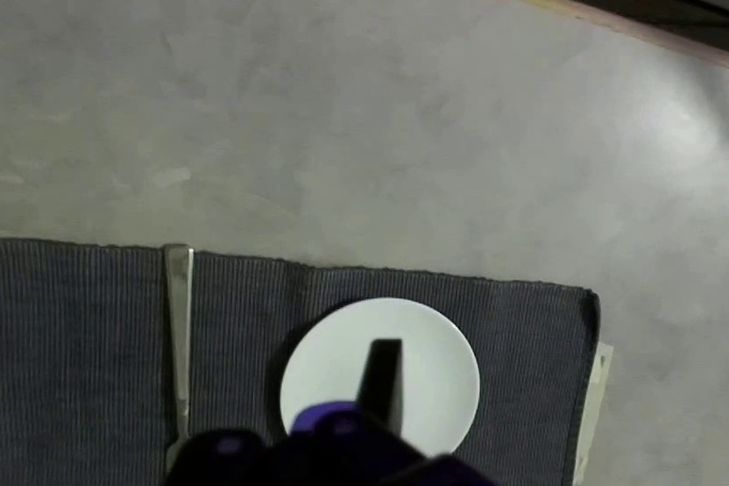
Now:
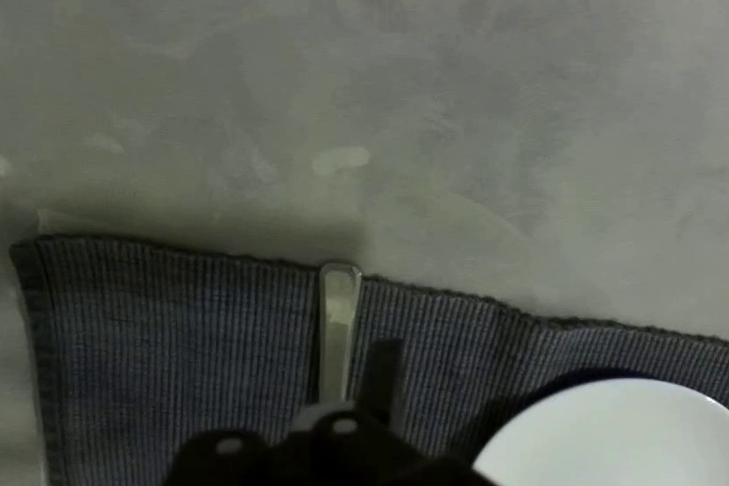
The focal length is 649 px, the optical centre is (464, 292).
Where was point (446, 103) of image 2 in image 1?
[234, 138]
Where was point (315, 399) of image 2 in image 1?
[169, 344]
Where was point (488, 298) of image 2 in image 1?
[279, 259]
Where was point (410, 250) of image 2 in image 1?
[223, 231]
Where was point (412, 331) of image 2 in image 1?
[232, 286]
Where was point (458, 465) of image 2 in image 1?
on the gripper
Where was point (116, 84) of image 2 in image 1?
[19, 140]
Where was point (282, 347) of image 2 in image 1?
[142, 307]
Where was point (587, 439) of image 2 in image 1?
[357, 345]
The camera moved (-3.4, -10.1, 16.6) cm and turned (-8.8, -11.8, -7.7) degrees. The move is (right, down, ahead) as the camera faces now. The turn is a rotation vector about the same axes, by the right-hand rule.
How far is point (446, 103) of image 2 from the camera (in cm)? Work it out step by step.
Same point in image 1: (234, 138)
Lens distortion: small
Without the rotation = (234, 138) rotated by (8.8, 11.8, 7.7) degrees = (397, 17)
Disparity in y = 17 - 103 = -86 px
Pixels from centre = 17 - 292 = -275 px
Depth = (focal length × move down - pixels from centre × move ahead) / disparity = (649 × (-10.1) - (-275) × 16.6) / (-86) = (-6554.9 - (-4565)) / (-86) = -1989.9 / (-86) = 23.1 cm
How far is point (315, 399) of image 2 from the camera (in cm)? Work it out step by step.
Same point in image 1: (169, 344)
Lens distortion: small
Without the rotation = (169, 344) rotated by (8.8, 11.8, 7.7) degrees = (320, 215)
Disparity in y = 215 - 399 = -184 px
Pixels from centre = 215 - 292 = -77 px
Depth = (focal length × move down - pixels from centre × move ahead) / disparity = (649 × (-10.1) - (-77) × 16.6) / (-184) = (-6554.9 - (-1278.2)) / (-184) = -5276.7 / (-184) = 28.7 cm
